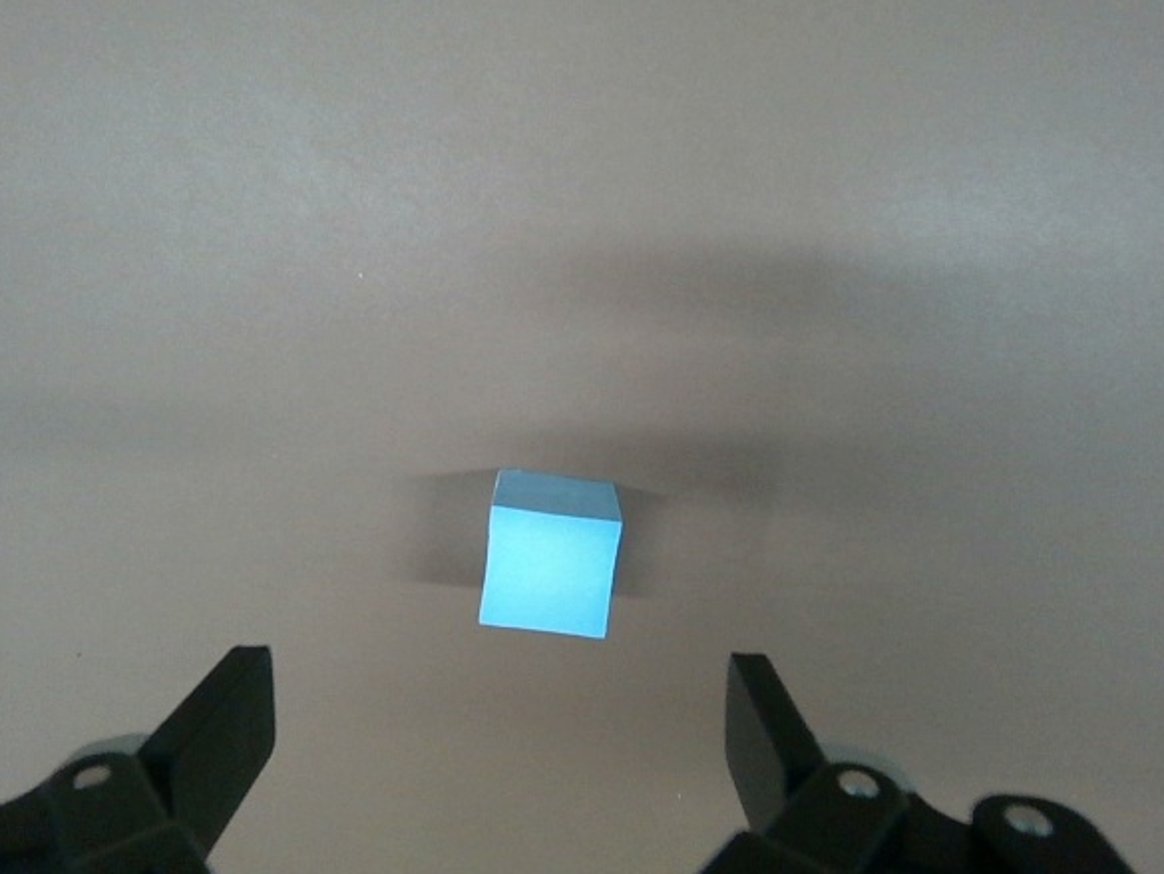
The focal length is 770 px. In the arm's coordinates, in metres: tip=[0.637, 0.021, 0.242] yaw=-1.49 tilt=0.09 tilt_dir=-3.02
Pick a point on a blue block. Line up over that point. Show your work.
Blue block: at (554, 524)
Going straight down, the gripper lands at: (527, 442)
Gap right in the picture ≈ 0.012 m
Gap up in the picture ≈ -0.027 m
Picture right, in the arm's axes = (cos(yaw), sin(yaw)) = (cos(-1.49), sin(-1.49)) = (0.081, -0.997)
Picture up, in the arm's axes = (-sin(yaw), cos(yaw)) = (0.997, 0.081)
Move = gap right · picture right + gap up · picture up = 0.012 · (0.081, -0.997) + (-0.027) · (0.997, 0.081) = (-0.026, -0.014) m
New position = tip + move = (0.637, 0.021) + (-0.026, -0.014) = (0.611, 0.007) m
Distance to move = √((-0.026)² + (-0.014)²) = 0.030 m
Lined up already (within 0.02 m)? 0.030 ≥ 0.02, so no
